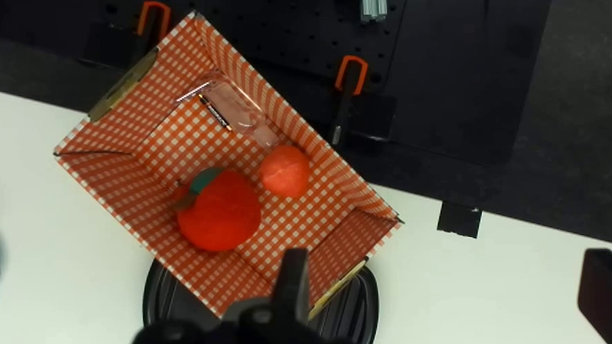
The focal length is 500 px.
Q1. How far away does point 116,177 sit from the point where this was shot? Roughly is fine.
A1. 496 millimetres.

Q2. Give me the range from the camera to the checkered basket at 139,203. Roughly is fine.
A2. 493 millimetres.

Q3. Please compute the straight-line distance between the checkered basket at 139,203 and point 484,340. Roughly is fine.
A3. 418 millimetres.

Q4. Identify whichever of point 165,77 and point 9,301 lies farther from the camera.
A4. Point 9,301.

Q5. Where along the depth axis is point 408,56, counting from the camera? Roughly is fine.
A5. 547 millimetres.

Q6. How far back from the lens is point 480,97? Roughly is fine.
A6. 548 millimetres.

